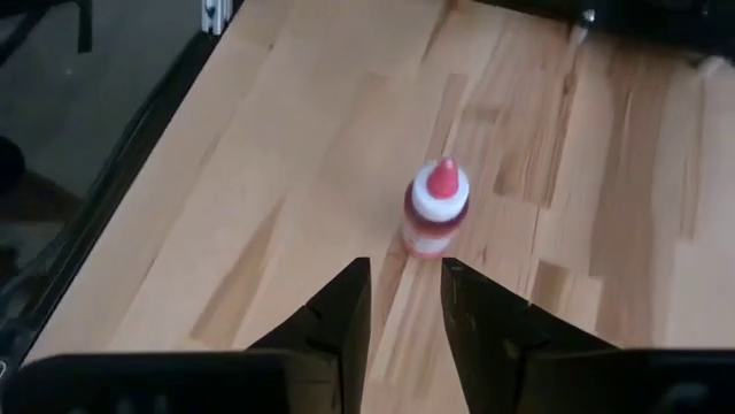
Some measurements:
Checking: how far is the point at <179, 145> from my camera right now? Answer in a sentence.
Along the camera's viewing axis, the point at <179, 145> is 303 mm out.

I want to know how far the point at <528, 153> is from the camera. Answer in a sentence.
The point at <528, 153> is at a depth of 287 mm.

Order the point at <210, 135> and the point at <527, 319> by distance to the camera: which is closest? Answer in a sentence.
In this photo, of the point at <210, 135> and the point at <527, 319>, the one closer to the camera is the point at <527, 319>.

